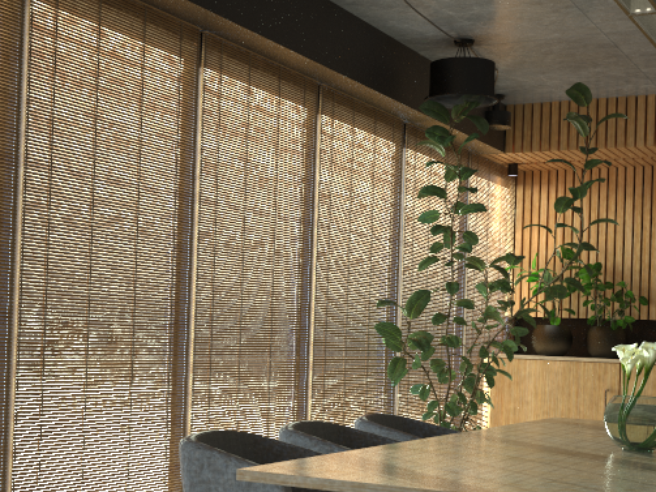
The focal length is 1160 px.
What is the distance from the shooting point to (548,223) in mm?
11460

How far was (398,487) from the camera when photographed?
3.62 metres

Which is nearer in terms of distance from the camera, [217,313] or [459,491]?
[459,491]

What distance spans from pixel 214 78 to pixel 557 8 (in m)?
2.33

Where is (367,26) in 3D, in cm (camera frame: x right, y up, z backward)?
(25, 146, -789)

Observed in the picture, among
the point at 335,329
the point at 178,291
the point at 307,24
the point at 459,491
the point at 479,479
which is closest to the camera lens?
the point at 459,491

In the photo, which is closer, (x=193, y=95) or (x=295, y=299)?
(x=193, y=95)

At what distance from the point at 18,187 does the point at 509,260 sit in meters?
5.15

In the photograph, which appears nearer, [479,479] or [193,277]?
[479,479]

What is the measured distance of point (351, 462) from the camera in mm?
4241

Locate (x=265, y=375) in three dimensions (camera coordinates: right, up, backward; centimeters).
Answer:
(-39, -80, -711)

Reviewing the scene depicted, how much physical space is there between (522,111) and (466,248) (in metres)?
2.40

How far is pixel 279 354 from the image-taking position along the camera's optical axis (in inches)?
287

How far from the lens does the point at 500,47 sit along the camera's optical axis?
28.0 feet

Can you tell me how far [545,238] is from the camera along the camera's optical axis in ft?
37.6

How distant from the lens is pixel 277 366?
285 inches

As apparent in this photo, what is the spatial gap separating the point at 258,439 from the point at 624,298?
21.4 ft

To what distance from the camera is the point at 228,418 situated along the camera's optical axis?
672 cm

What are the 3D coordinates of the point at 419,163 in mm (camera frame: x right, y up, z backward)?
(719, 651, -9380)

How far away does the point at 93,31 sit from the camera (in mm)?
5603

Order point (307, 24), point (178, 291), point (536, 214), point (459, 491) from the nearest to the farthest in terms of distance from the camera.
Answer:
1. point (459, 491)
2. point (178, 291)
3. point (307, 24)
4. point (536, 214)

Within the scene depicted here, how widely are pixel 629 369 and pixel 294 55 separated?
2920mm

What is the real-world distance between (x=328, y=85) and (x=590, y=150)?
214cm
